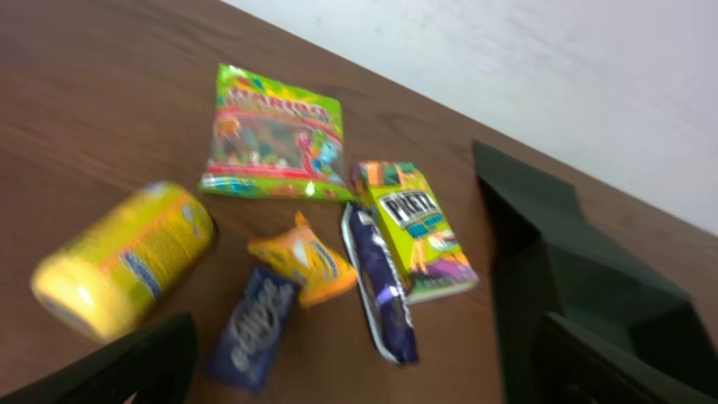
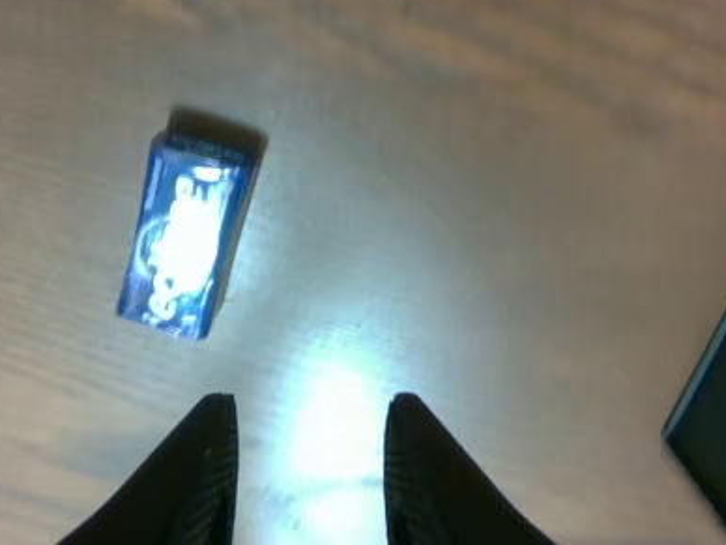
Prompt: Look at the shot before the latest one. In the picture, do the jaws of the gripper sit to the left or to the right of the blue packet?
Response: right

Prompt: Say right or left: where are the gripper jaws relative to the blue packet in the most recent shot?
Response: right

